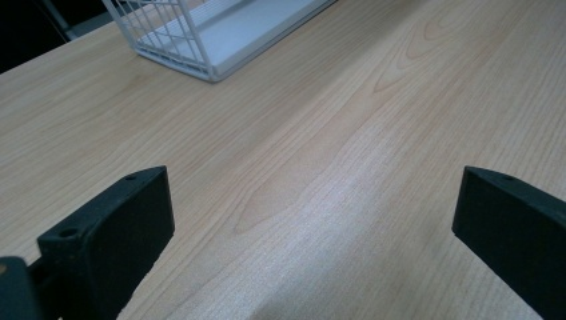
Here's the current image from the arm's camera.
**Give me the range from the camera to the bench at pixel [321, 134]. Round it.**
around 7 in

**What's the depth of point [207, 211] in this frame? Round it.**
around 6 in

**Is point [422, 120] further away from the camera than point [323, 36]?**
nope

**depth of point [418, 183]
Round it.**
around 5 in

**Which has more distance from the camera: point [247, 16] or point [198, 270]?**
point [247, 16]

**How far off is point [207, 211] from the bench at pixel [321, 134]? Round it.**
around 3 in

